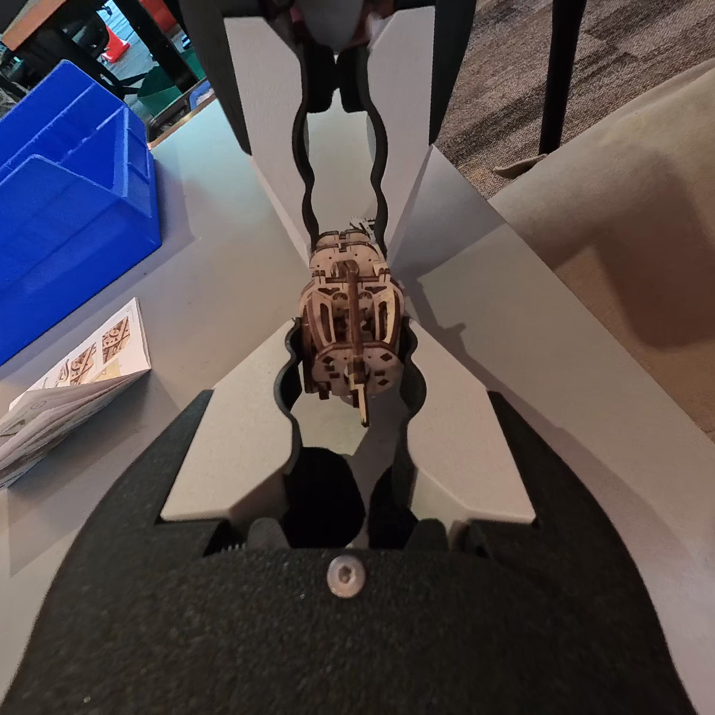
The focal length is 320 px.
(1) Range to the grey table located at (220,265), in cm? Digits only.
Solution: 25.7
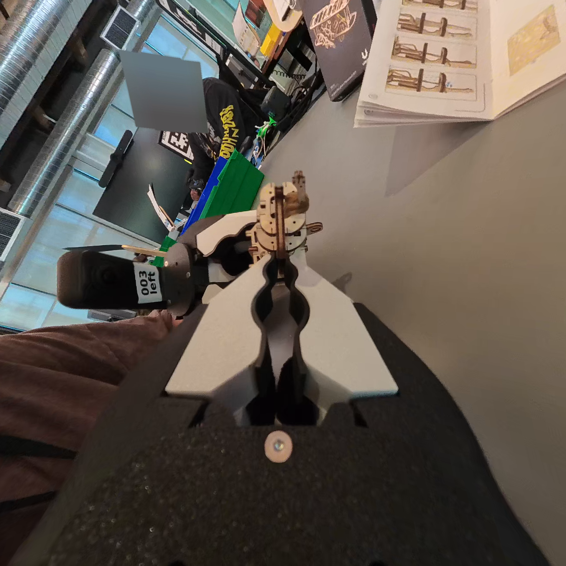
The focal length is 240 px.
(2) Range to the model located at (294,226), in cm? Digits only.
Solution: 12.8
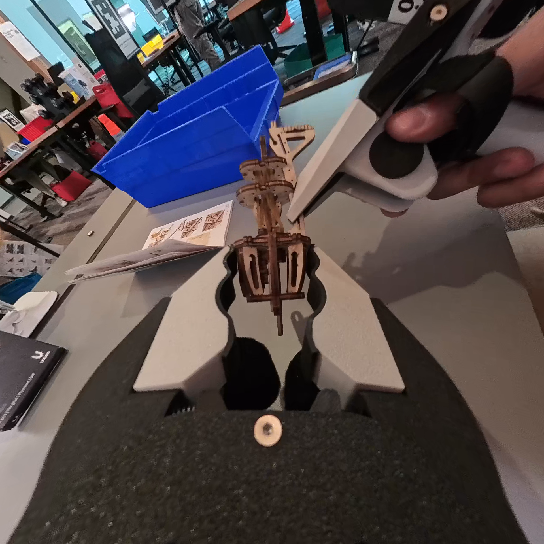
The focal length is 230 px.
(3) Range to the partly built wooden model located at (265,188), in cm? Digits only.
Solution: 13.6
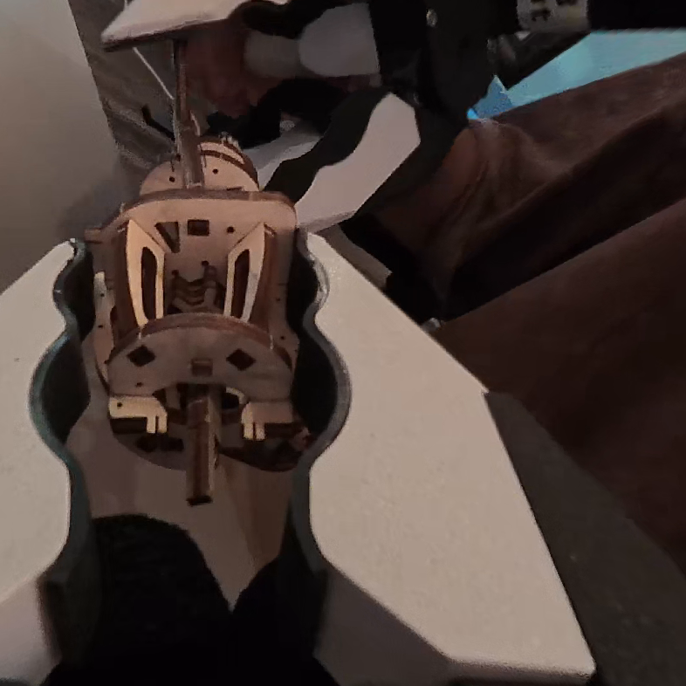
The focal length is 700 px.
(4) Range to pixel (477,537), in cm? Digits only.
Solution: 8.0
